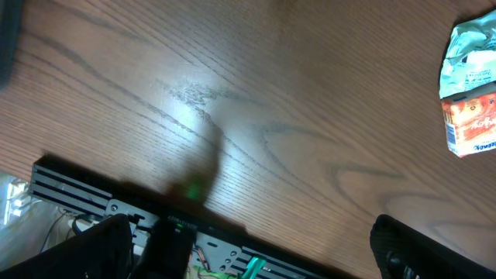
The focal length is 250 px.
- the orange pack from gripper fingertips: 30.8 cm
